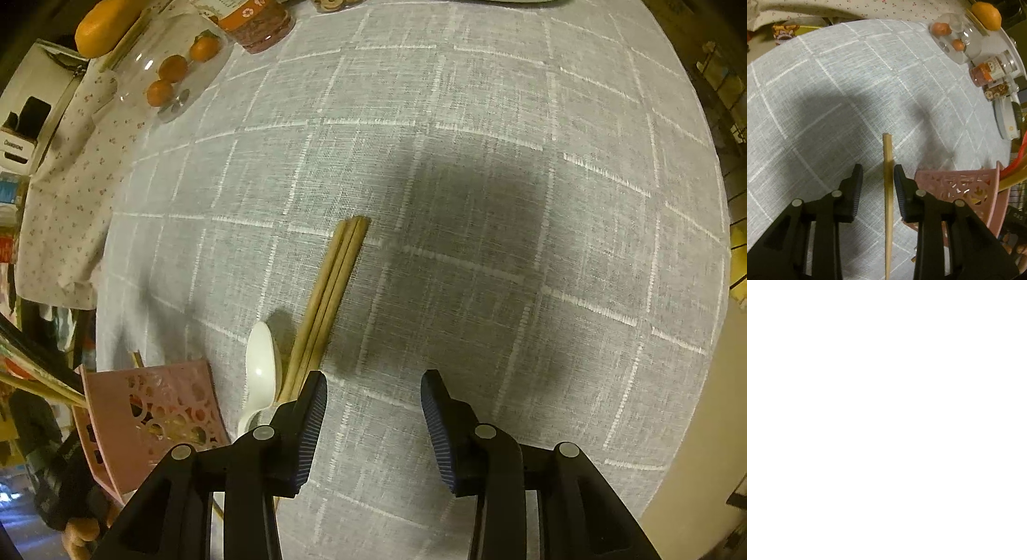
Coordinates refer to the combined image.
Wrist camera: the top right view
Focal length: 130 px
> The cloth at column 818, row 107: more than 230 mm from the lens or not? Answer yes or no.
no
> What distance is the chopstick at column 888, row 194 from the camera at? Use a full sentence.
The chopstick at column 888, row 194 has a depth from the camera of 127 mm.
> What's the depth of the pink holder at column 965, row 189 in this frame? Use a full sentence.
The distance between the lens and the pink holder at column 965, row 189 is 87 mm.
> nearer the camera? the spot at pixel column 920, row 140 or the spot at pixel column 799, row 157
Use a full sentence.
Of the two, the spot at pixel column 920, row 140 and the spot at pixel column 799, row 157, the one nearest the camera is the spot at pixel column 799, row 157.
